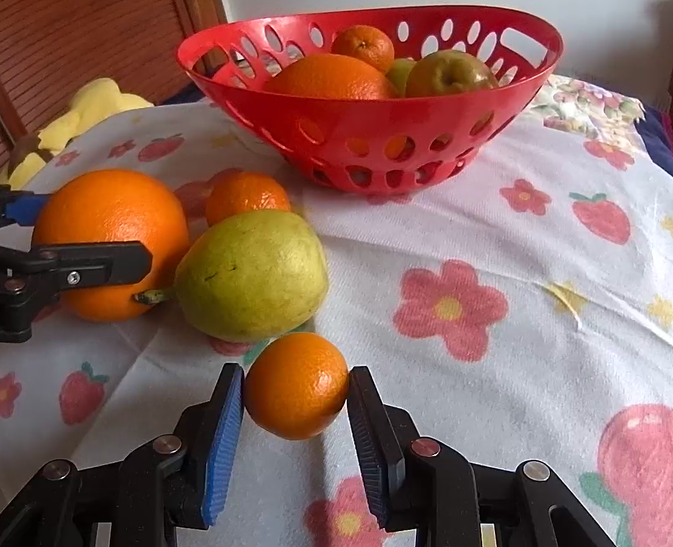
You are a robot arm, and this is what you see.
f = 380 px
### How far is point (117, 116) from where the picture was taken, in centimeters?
40.8 centimeters.

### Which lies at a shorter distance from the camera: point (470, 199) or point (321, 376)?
Point (321, 376).

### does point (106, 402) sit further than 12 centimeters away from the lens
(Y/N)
Y.

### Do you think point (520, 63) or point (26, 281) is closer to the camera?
Point (26, 281).

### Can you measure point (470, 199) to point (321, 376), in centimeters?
16.4 centimeters.

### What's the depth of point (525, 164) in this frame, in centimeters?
24.3 centimeters.

